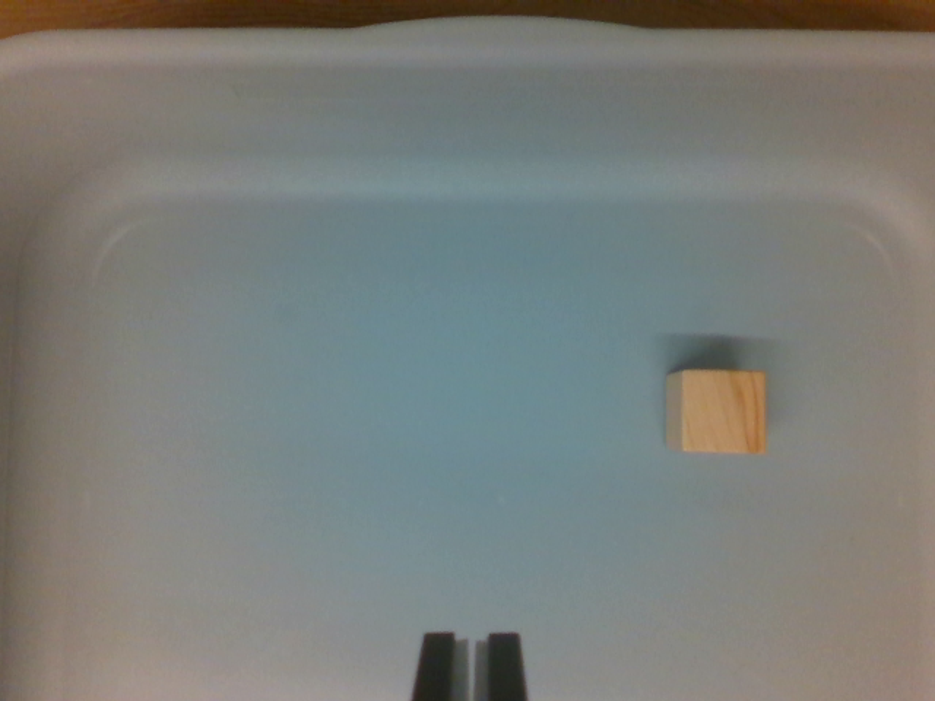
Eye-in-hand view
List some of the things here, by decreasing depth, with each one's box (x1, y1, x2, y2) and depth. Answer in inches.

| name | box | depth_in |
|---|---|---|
| white plastic tray | [0, 19, 935, 701] | 20.6 |
| wooden block | [666, 369, 767, 454] | 18.7 |

